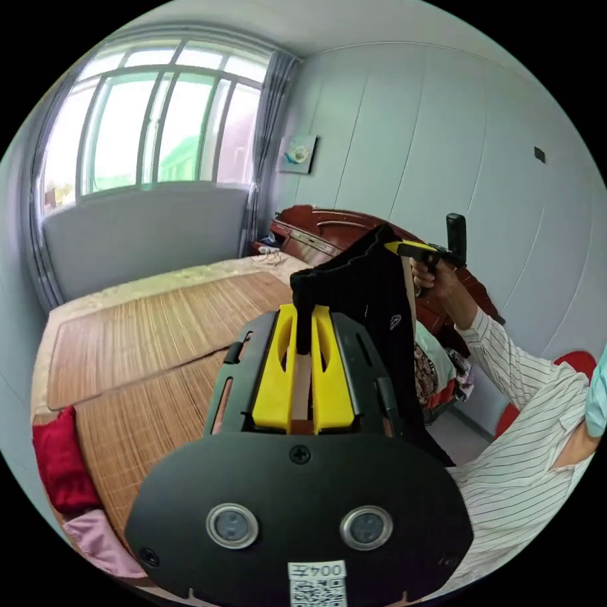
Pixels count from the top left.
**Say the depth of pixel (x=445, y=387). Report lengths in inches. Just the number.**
36.6

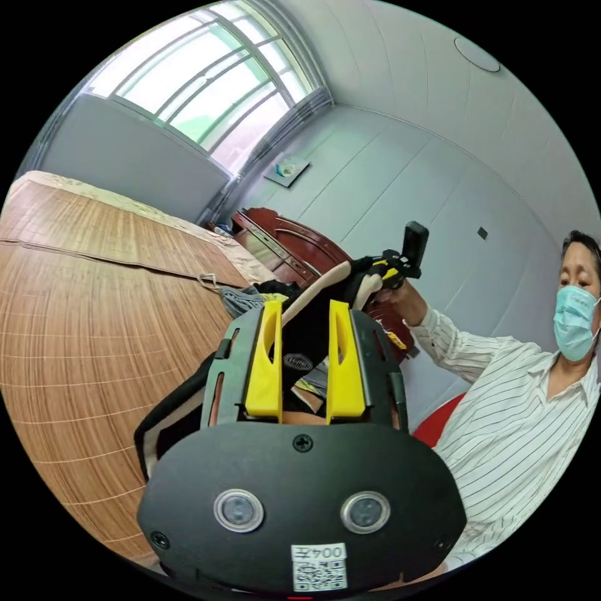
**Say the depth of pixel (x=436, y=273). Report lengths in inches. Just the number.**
54.2

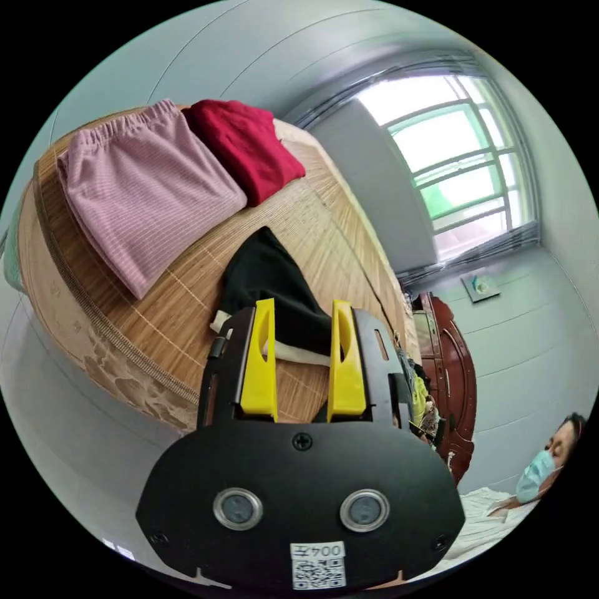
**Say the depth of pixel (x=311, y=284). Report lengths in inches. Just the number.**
18.4

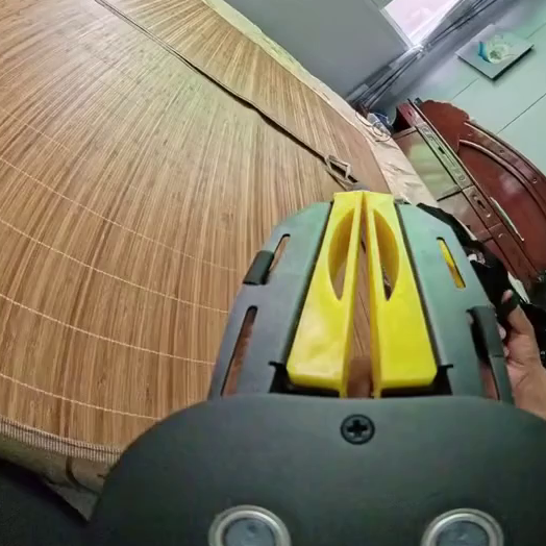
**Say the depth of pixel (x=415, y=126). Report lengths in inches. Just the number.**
69.2

